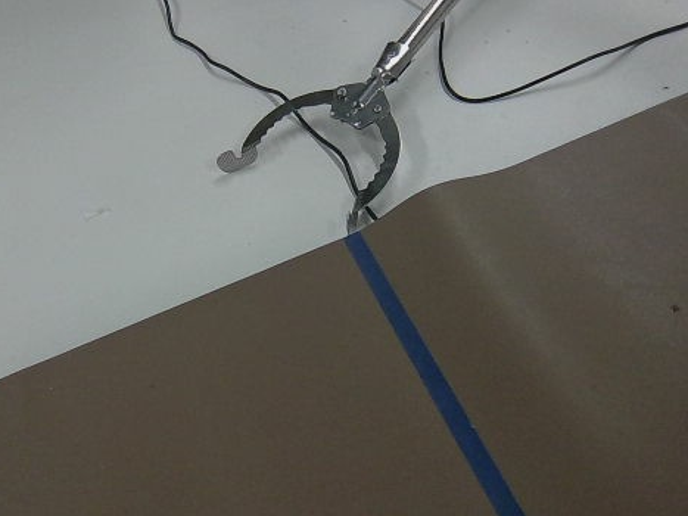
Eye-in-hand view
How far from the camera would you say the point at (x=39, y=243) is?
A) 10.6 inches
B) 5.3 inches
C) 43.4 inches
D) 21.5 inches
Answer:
D
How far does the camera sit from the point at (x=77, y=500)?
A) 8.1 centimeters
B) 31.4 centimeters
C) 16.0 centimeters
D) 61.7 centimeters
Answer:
B
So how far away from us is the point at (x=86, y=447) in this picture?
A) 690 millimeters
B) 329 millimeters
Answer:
B
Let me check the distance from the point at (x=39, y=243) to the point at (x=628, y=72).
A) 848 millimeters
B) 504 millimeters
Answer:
B
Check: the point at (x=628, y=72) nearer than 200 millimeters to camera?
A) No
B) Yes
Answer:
A
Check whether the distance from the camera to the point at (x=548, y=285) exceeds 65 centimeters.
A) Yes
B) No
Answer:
B
